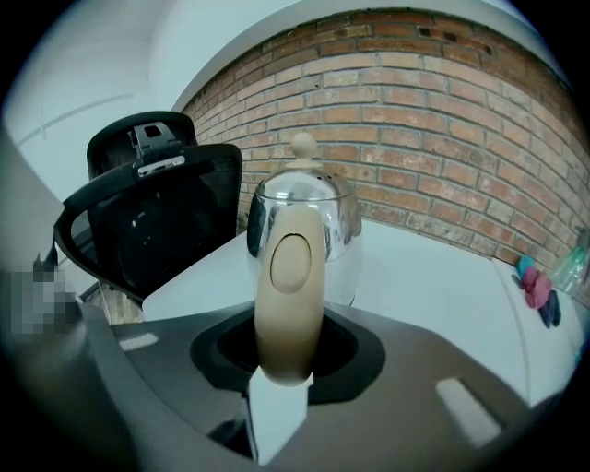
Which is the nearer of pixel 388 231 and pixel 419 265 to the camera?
pixel 419 265

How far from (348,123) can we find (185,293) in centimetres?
61.1

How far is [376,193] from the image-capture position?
39.6 cm

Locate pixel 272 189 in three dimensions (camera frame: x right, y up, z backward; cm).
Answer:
(-1.9, 3.7, -12.3)

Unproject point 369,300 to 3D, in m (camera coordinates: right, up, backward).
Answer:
(0.137, -0.126, -0.218)

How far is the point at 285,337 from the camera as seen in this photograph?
0.225ft

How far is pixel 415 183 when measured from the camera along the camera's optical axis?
1.031 ft

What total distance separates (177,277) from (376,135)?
647mm

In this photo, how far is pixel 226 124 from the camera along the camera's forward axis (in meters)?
0.610

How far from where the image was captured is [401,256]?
296 millimetres

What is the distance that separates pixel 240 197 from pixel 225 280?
653mm

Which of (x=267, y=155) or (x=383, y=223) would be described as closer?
(x=383, y=223)

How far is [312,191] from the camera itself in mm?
114

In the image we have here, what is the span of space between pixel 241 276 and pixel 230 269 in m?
0.037

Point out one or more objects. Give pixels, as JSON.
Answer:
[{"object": "handle", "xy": [289, 277]}]

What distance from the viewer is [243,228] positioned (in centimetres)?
95.4

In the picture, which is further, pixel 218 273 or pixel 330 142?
pixel 330 142

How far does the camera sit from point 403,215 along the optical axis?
0.372m
